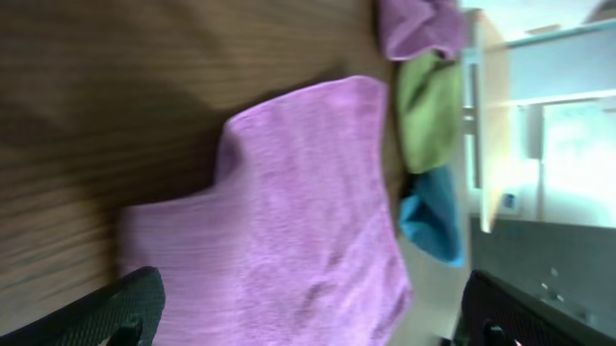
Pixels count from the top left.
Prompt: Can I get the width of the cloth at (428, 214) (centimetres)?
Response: roughly 7.0 cm

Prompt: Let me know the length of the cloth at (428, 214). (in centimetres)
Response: roughly 11.0 cm

